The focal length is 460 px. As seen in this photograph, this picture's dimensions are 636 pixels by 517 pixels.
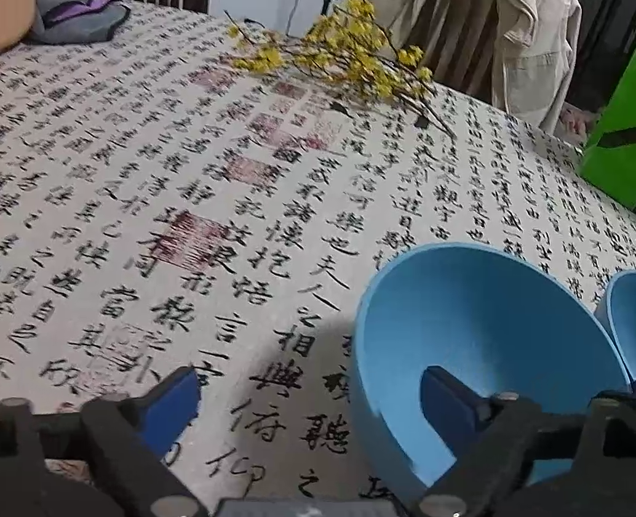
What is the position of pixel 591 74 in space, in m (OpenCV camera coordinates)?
(1.693, -1.134, 2.318)

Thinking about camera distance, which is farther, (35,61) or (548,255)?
(35,61)

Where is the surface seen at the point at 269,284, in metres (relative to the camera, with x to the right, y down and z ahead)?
(-0.030, 0.016, 0.288)

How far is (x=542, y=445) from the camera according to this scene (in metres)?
0.086

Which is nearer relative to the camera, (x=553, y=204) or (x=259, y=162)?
(x=259, y=162)

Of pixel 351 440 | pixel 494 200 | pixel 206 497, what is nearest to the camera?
pixel 206 497

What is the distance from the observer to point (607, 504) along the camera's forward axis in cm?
5.2

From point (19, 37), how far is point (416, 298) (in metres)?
0.576

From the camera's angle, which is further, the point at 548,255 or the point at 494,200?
the point at 494,200

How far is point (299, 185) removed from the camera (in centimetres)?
37.0

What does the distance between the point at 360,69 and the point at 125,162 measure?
28.6cm

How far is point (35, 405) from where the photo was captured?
192mm

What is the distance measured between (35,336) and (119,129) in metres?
0.223

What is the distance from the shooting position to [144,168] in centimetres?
34.1

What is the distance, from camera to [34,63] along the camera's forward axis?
1.447 feet

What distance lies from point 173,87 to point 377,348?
14.63 inches

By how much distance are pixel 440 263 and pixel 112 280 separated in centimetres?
19.0

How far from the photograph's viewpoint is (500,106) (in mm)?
1140

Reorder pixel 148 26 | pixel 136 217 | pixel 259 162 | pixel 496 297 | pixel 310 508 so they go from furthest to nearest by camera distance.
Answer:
1. pixel 148 26
2. pixel 259 162
3. pixel 136 217
4. pixel 496 297
5. pixel 310 508

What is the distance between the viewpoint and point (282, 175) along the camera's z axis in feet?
1.229

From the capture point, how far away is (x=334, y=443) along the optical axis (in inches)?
8.73

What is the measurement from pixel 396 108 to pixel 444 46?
2.595ft

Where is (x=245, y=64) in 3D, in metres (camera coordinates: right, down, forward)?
(-0.088, -0.235, 0.518)
